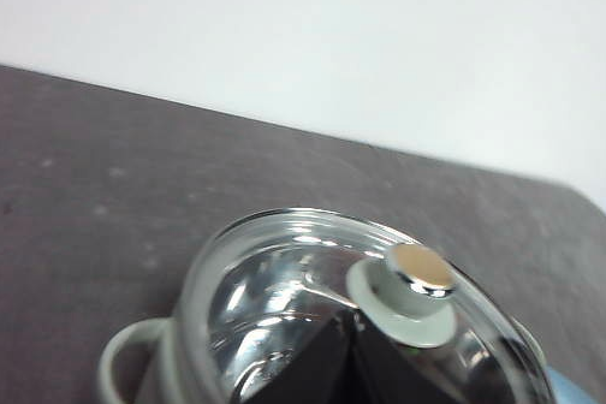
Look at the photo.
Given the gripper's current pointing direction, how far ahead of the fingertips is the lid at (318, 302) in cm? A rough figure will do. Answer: roughly 25 cm
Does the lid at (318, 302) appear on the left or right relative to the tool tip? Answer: left
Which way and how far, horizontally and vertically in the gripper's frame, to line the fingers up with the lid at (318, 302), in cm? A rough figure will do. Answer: left 2 cm, down 13 cm
